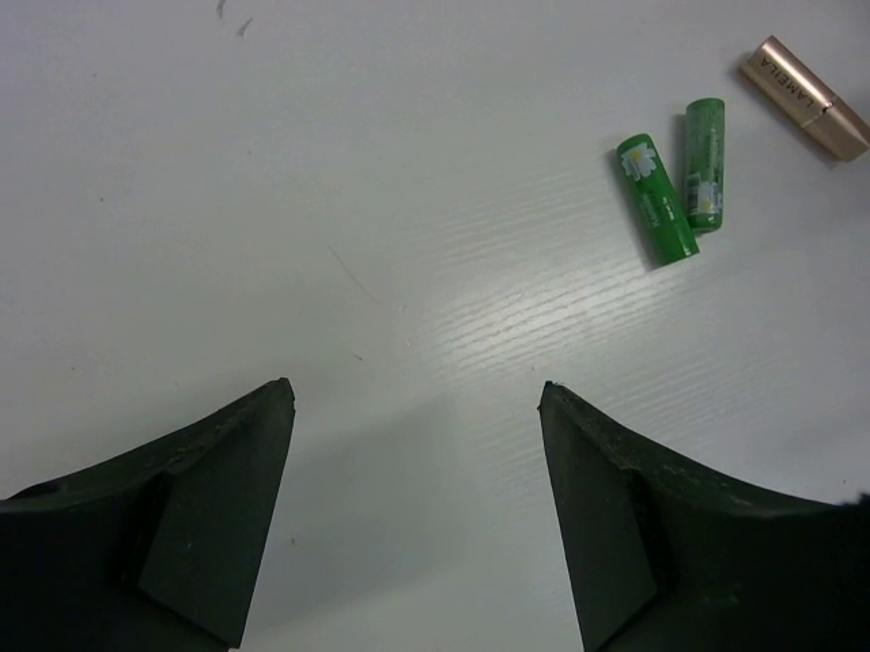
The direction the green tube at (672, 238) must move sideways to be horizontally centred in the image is left.
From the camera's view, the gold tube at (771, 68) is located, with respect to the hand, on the right.
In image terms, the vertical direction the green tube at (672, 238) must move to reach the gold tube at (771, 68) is up.
